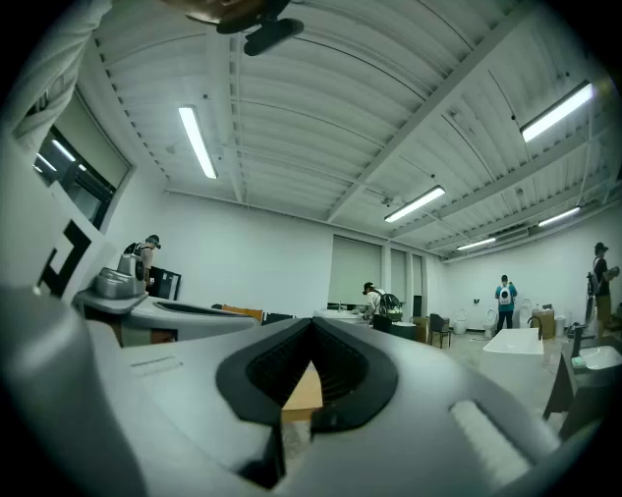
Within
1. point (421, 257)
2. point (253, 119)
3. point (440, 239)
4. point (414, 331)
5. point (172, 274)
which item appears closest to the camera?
point (253, 119)

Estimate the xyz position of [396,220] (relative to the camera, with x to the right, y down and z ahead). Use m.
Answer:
(1.803, -0.584, 2.865)

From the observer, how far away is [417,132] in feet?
3.210

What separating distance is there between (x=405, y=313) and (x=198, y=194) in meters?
5.654

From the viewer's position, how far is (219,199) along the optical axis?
279.8 centimetres

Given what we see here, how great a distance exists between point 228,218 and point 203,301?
5.454ft

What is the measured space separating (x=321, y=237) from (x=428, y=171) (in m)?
2.218

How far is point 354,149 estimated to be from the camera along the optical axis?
5.045 feet

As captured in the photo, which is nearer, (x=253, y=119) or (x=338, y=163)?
(x=253, y=119)

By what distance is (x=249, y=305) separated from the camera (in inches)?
97.60

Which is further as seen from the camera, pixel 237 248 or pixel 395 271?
pixel 395 271

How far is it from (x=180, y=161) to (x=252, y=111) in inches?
74.50

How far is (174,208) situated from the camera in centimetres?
250.7

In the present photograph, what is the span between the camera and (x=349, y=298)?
3053mm

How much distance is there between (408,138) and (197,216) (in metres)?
3.655

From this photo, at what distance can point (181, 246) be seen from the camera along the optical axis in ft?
7.888

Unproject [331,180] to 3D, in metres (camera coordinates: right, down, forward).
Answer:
(0.311, -1.028, 2.109)

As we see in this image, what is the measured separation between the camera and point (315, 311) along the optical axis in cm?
267.0

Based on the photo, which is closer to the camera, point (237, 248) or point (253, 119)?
point (253, 119)

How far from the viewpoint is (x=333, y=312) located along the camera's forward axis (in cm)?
254.6

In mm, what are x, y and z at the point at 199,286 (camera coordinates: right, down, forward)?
(-2052, 712, 2349)

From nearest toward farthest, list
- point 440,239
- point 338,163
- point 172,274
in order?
1. point 338,163
2. point 172,274
3. point 440,239

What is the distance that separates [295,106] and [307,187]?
1301 millimetres
